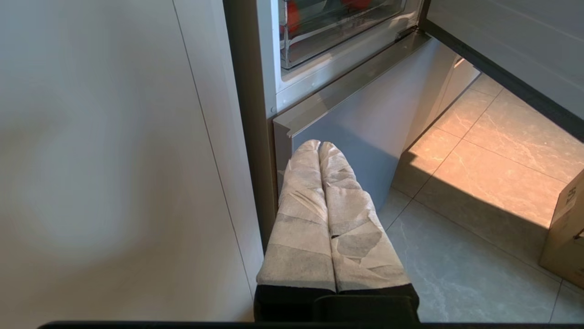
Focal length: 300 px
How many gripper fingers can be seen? Two
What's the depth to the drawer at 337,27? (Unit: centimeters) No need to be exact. It's roughly 66 cm from the lens.
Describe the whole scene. A gripper with two fingers wrapped in pale, worn tape reaches toward a grey appliance that looks like a fridge or freezer, with a door swung open and red items behind a clear front inside. A large pale panel fills the left side. On the right, sunlight falls across a grey tiled floor, with part of a brown box at the edge.
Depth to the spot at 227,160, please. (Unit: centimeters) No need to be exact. Approximately 54 cm.
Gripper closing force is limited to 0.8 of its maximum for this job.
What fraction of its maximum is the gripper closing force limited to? 0.8 of maximum
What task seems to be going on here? The gripper seems to be opening or closing part of a fridge or freezer.
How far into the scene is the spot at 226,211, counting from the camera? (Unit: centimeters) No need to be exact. Looks like 62 cm.
